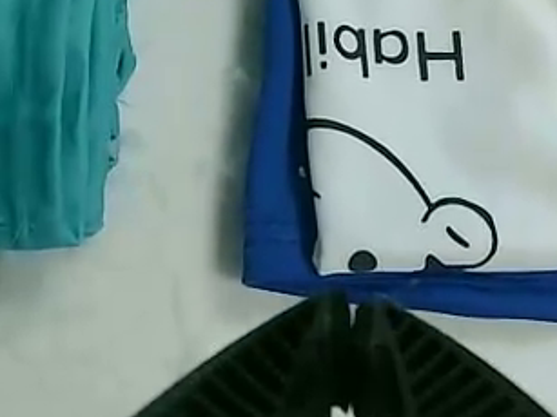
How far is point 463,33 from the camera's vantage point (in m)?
0.288

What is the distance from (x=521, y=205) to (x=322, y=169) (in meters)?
0.071

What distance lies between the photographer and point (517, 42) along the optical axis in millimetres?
286

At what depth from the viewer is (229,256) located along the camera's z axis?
299 mm

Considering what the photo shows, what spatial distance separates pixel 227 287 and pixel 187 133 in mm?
58

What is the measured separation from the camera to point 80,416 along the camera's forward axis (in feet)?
0.936

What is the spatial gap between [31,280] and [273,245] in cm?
8.2

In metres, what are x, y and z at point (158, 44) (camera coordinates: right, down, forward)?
(-0.043, -0.060, 0.312)

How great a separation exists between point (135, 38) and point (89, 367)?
0.118m

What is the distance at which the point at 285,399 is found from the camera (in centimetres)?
11.0

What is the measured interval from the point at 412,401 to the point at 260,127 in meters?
0.191

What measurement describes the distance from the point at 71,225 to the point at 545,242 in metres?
0.156

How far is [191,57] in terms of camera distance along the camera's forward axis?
1.025ft

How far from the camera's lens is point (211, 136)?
30.7cm

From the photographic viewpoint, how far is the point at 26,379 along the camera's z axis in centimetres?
28.6

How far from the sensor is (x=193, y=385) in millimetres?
113

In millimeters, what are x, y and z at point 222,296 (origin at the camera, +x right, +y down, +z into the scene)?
(-20, 31, 296)

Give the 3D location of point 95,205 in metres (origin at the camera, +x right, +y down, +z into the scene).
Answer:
(-0.059, -0.001, 0.279)
